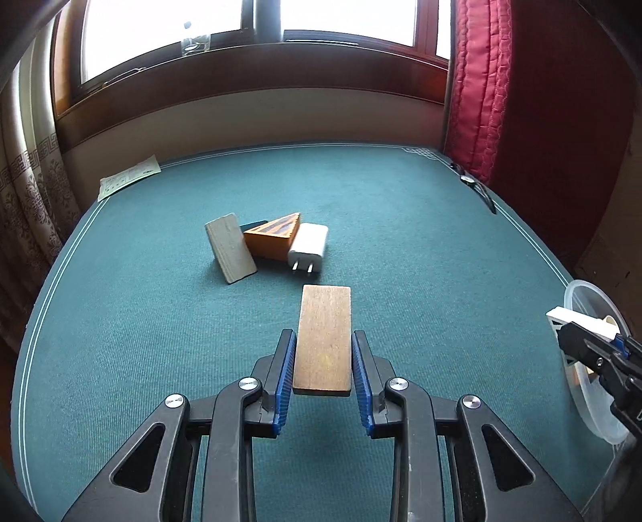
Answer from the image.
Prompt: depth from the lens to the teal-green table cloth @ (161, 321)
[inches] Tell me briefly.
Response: 7 in, roughly.

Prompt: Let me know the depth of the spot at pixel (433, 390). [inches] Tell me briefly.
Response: Estimated at 6 in.

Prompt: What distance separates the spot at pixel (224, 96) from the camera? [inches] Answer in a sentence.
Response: The spot at pixel (224, 96) sits about 16 in away.

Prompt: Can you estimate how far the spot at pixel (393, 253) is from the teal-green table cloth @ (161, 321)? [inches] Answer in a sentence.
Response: My estimate is 9 in.

